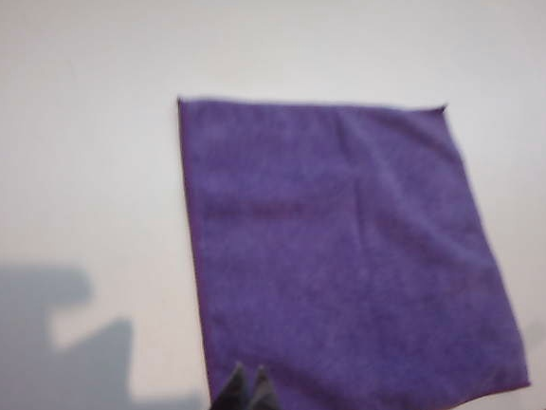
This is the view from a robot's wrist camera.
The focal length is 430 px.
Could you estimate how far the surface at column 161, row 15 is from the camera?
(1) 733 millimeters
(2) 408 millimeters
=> 2
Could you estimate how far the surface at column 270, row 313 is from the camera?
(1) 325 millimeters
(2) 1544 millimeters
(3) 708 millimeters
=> 1
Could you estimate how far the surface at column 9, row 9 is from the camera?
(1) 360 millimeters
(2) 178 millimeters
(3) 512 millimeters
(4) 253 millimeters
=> 1
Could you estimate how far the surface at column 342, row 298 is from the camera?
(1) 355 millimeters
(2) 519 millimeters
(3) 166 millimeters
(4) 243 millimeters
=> 1
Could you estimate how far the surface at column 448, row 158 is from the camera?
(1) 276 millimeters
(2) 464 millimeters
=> 2
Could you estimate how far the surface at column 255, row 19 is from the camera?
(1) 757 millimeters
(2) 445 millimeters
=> 2
